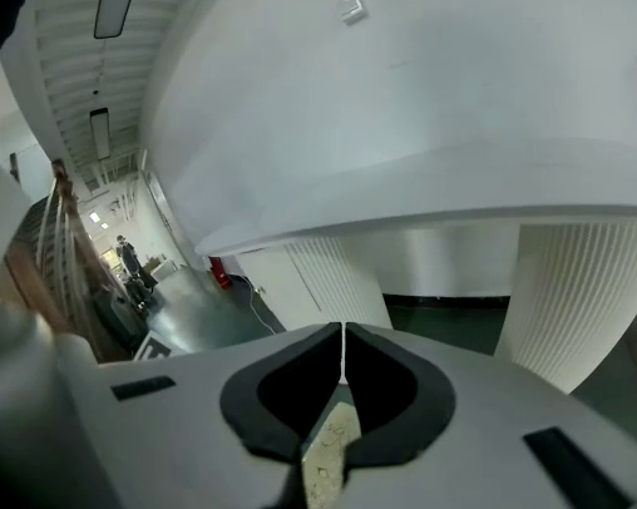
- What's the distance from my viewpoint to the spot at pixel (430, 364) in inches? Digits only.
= 2.5
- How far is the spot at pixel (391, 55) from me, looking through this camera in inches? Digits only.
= 14.9
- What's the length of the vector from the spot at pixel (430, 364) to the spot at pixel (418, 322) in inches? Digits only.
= 36.5
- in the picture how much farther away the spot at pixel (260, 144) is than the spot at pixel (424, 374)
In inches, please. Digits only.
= 32.2
